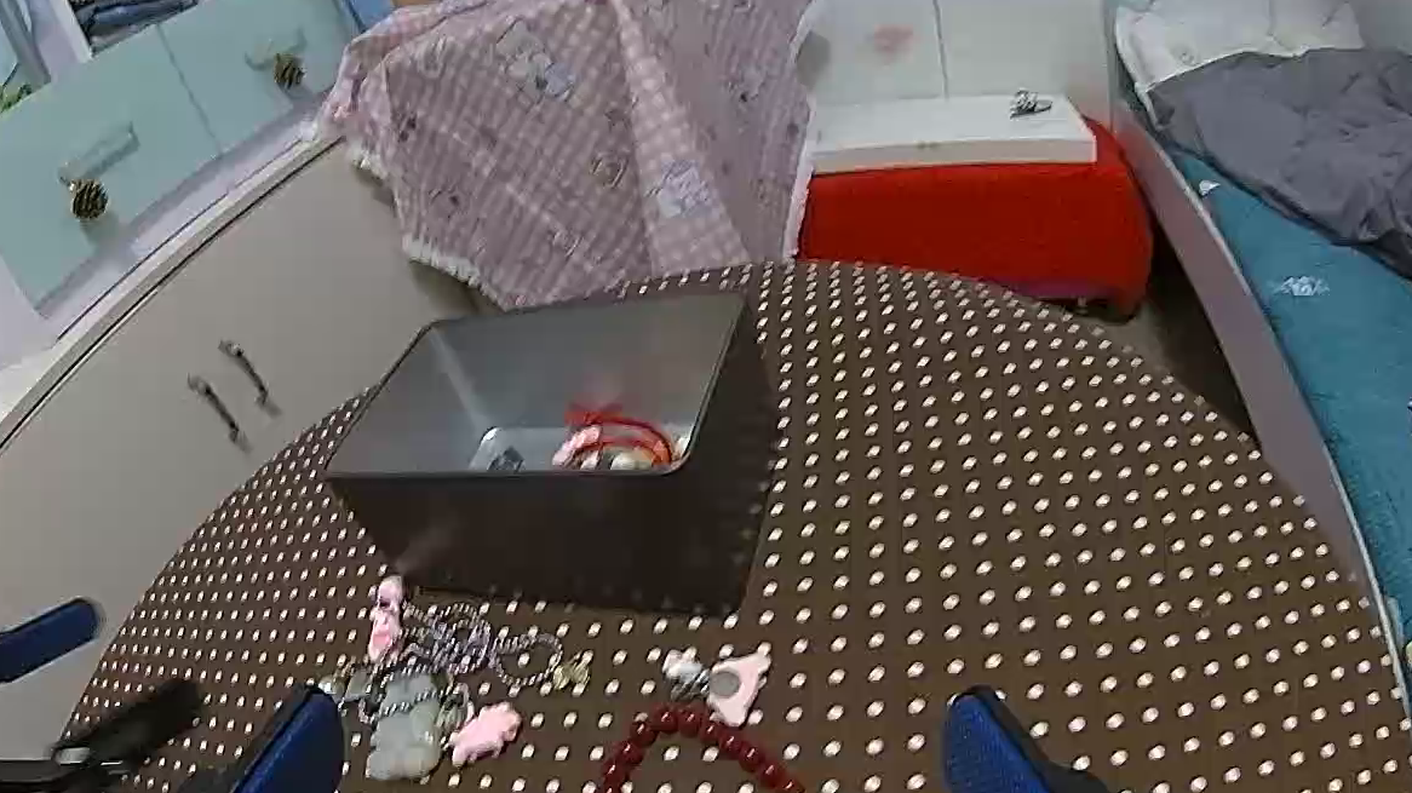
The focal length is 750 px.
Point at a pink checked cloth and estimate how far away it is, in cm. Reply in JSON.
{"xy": [597, 128], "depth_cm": 93.2}
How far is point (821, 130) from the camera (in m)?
1.365
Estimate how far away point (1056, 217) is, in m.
1.165
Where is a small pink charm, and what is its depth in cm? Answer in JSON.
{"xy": [491, 730], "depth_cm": 22.9}
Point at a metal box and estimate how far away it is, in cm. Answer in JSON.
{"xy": [665, 539], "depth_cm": 22.1}
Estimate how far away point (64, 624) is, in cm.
23.3
